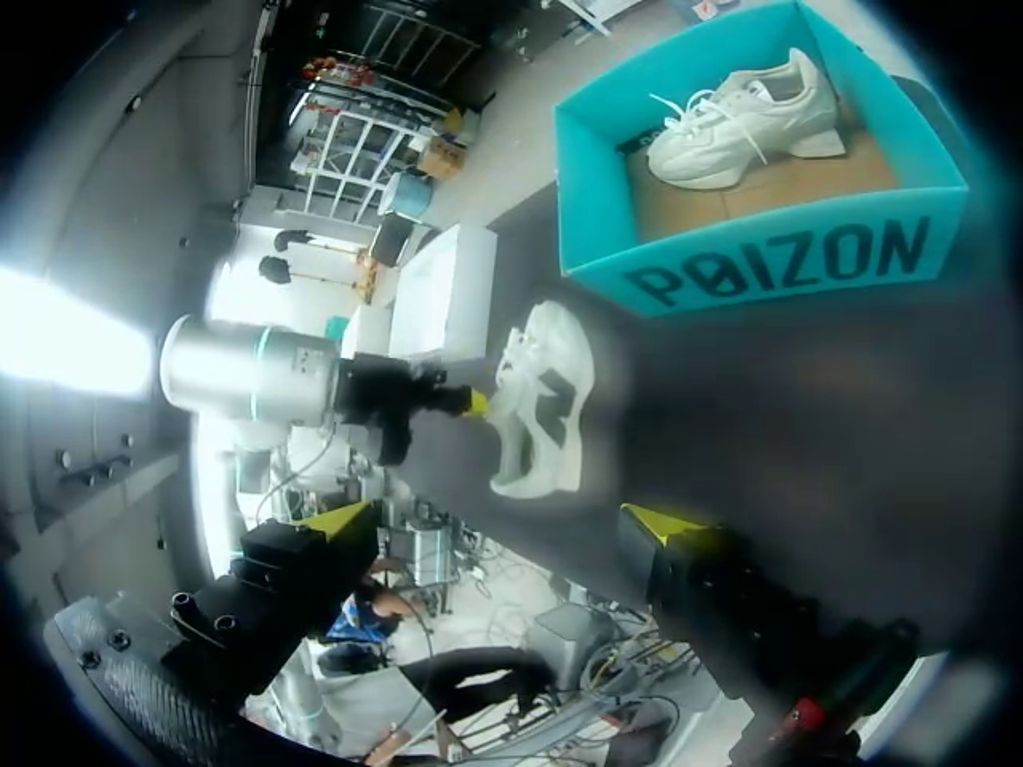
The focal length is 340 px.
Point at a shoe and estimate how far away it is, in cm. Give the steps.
Pixel: (545, 371)
Edges: (528, 498), (553, 303)
Apparent size = √((553 - 528)² + (498 - 303)²) = 197 px
Physical size ≈ 28.3 cm
Depth = focal length × physical size / apparent size = 340 × 28.3 / 197 = 48.8 cm
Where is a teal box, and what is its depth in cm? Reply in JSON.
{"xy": [747, 275], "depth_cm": 23.5}
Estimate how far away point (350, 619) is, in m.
1.74
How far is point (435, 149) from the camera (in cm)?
264.4
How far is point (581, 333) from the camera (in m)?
0.48
